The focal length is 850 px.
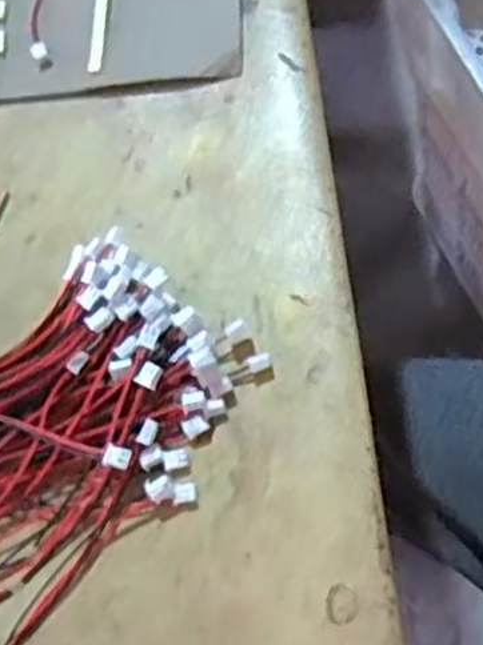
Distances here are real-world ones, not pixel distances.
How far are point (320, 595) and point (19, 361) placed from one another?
141 millimetres

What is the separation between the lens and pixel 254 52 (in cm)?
37.8

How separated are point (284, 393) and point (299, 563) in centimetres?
6.2

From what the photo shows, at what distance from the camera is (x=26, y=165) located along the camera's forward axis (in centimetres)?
37.9

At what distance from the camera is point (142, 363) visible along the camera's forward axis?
31.8cm

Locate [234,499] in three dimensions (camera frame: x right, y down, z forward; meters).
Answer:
(-0.002, 0.063, 0.311)

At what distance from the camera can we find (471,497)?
0.511 meters

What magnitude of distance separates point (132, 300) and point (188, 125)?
0.299 feet

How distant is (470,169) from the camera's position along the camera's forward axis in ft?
2.781

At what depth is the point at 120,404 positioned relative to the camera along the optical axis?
1.046 ft

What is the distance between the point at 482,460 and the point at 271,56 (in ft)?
0.904

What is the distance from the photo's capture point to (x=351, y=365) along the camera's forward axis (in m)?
0.319

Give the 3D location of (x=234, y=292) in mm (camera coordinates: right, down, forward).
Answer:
(-2, -12, 339)

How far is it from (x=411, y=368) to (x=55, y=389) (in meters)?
0.300

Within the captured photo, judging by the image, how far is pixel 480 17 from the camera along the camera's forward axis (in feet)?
2.774

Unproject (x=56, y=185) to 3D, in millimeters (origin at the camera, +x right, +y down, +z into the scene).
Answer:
(-76, -58, 373)

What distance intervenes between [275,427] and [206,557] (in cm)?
5.1

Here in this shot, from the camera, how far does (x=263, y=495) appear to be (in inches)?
12.11
